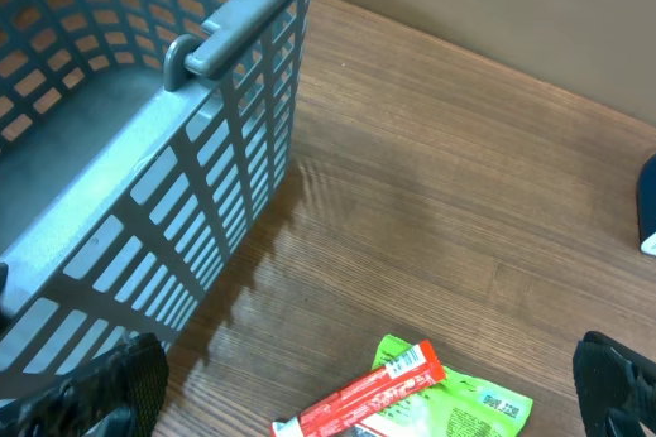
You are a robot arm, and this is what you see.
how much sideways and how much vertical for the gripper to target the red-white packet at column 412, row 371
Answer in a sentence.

To line the gripper up with the red-white packet at column 412, row 371, it should move 33 millimeters to the right and 195 millimeters down.

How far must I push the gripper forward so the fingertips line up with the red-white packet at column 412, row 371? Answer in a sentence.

The approach depth from the fingertips to the red-white packet at column 412, row 371 is about 173 millimeters.

